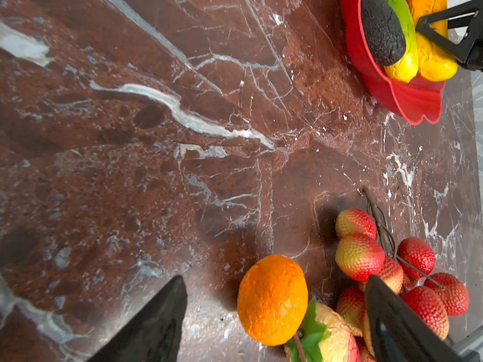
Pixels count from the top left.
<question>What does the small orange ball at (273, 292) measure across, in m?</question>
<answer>Roughly 0.043 meters</answer>
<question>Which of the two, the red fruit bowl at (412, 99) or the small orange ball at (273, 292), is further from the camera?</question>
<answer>The red fruit bowl</answer>
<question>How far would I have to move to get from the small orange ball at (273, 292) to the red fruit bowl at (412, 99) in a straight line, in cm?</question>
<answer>Roughly 32.7 centimeters</answer>
